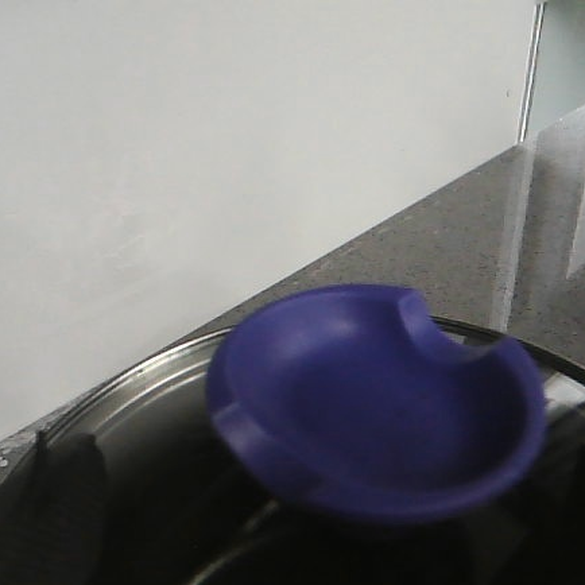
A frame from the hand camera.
Q: what sideways move puts the gripper in line with the knob @ [382, 403] (cm)? Roughly is fine. Number only. Positive means left.
A: -1
Q: How far forward along the approach axis does the knob @ [382, 403] sit relative to the gripper's fingertips (cm)? Roughly is fine. Number only.
A: 2
